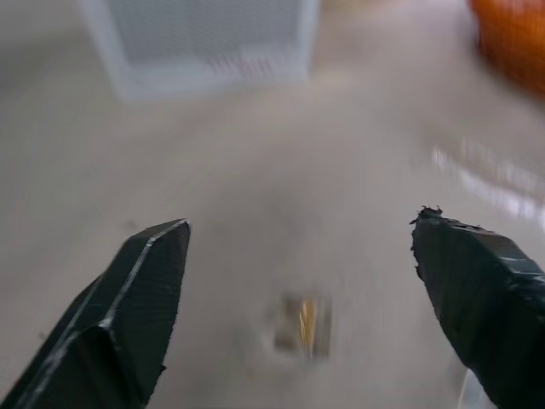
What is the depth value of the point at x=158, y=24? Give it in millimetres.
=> Approximately 227 millimetres.
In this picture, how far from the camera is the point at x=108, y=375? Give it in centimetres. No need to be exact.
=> Approximately 6 centimetres.
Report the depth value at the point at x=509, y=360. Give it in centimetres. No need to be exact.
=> Approximately 6 centimetres.
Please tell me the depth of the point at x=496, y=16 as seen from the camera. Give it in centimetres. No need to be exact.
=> Approximately 29 centimetres.
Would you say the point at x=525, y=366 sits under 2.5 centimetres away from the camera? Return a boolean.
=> False
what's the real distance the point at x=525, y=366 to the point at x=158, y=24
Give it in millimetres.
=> Approximately 255 millimetres.
